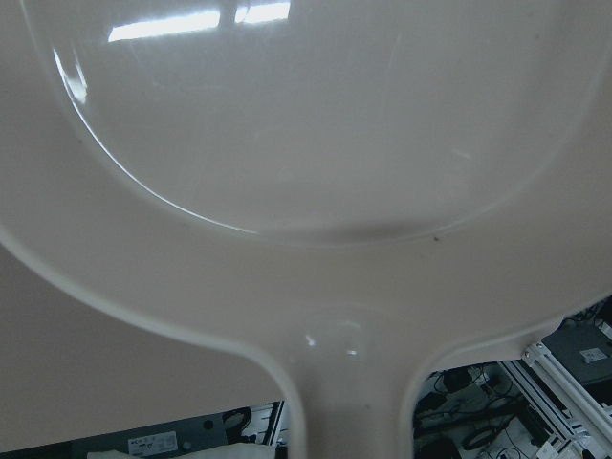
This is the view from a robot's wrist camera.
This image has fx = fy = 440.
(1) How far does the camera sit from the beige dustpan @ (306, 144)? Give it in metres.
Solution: I'd say 0.169m.
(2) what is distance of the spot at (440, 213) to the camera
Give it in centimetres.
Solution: It's 17.9cm away.
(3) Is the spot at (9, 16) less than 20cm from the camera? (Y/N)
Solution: Y.
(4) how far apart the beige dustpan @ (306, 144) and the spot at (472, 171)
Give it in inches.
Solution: Just about 2.7in.
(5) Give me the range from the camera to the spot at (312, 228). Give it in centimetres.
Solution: Looks like 17.4cm.
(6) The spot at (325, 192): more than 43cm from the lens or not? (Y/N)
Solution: N.
